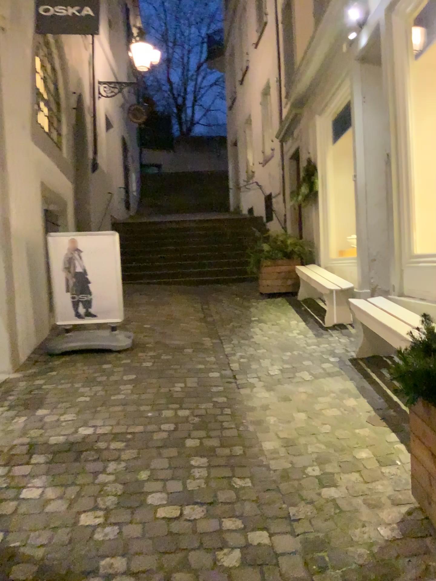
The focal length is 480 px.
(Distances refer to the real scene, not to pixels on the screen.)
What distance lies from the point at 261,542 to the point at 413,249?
264cm

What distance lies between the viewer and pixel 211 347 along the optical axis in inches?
183

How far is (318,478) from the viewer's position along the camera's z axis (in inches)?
89.4

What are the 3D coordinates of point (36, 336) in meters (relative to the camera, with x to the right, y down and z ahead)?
(-1.65, 0.47, 4.40)

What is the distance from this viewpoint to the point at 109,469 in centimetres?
240

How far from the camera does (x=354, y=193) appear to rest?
4.96 m

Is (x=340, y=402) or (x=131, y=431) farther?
(x=340, y=402)

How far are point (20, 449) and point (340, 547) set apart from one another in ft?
5.68

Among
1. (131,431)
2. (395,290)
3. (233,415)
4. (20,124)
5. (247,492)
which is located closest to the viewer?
(247,492)

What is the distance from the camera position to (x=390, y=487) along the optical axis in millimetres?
2127

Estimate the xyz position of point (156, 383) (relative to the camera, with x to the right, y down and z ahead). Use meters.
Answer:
(-0.46, 0.75, 3.64)

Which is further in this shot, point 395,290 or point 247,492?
point 395,290

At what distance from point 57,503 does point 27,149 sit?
352cm

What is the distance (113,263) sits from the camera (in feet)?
15.2

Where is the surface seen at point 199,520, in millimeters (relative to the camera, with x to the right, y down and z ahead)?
(-72, 985, 2018)

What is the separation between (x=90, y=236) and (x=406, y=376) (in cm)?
346

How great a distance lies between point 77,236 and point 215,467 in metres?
2.84

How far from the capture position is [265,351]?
438 cm

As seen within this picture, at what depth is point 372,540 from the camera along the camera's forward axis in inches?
72.3

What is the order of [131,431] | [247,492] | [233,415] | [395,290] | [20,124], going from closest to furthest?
[247,492] < [131,431] < [233,415] < [395,290] < [20,124]

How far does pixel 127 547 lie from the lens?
6.04ft

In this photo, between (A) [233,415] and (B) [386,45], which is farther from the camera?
(B) [386,45]

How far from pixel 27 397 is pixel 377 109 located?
3.94 meters
